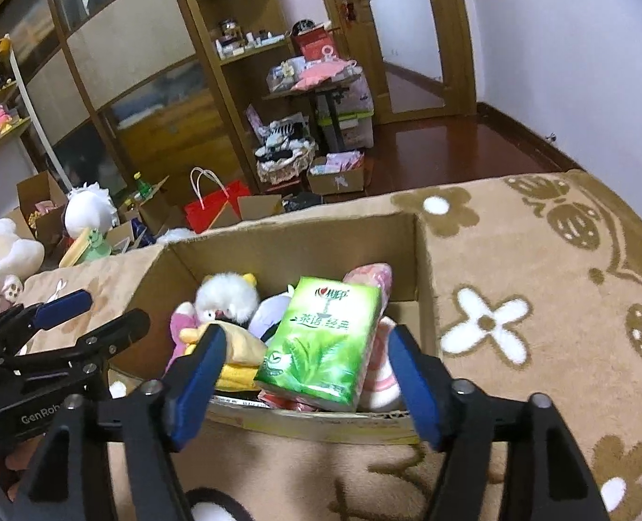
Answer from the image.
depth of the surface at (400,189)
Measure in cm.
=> 124.0 cm or so.
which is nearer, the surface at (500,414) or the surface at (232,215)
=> Going with the surface at (500,414).
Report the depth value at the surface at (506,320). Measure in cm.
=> 22.5 cm or so.
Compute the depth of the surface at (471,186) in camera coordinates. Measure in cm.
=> Depth: 37.3 cm.
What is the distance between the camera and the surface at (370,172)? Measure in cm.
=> Estimated at 131.4 cm.
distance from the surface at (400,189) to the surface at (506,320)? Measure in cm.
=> About 109.8 cm.
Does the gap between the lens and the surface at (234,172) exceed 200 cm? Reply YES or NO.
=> NO
